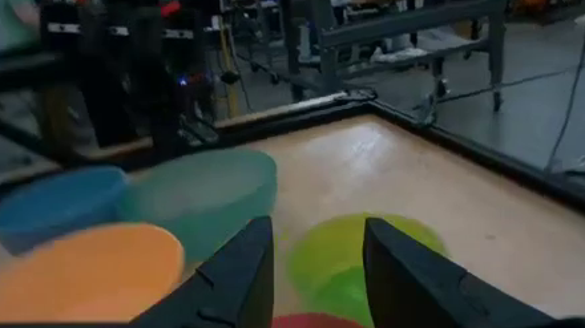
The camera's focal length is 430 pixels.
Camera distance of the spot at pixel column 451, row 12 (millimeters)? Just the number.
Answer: 2631
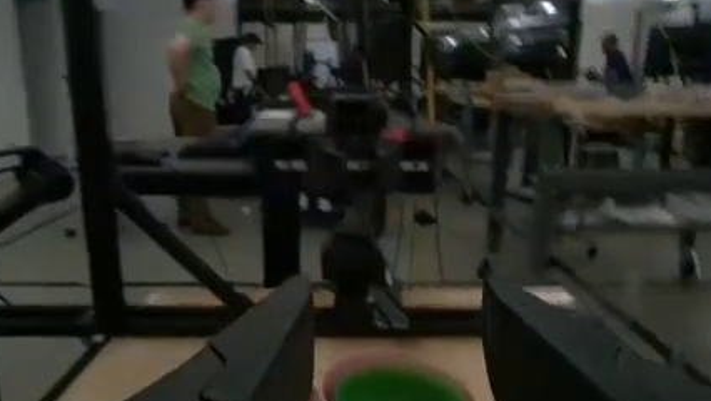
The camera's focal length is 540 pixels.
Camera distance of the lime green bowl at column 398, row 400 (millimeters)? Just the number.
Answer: 541
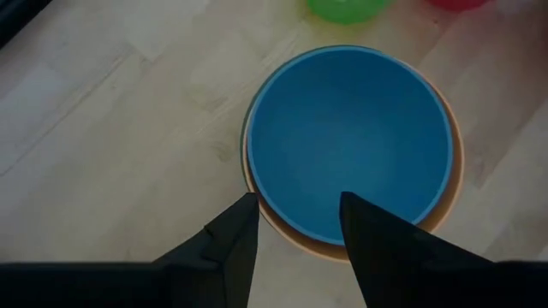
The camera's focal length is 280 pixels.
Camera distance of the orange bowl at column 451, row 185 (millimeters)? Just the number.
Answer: 209
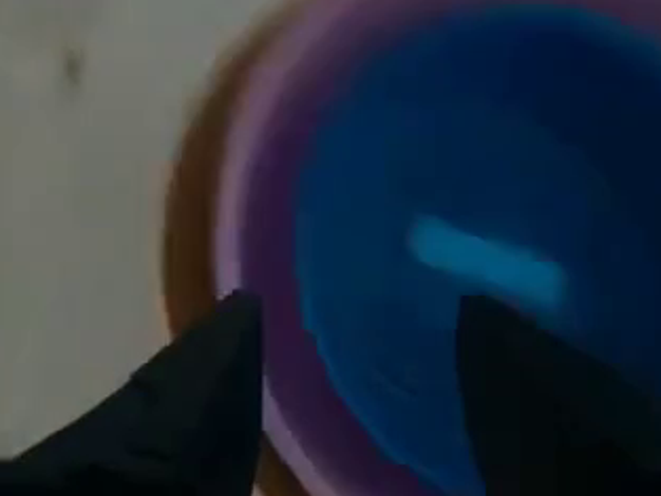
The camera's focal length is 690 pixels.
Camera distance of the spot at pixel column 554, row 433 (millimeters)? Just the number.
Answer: 74
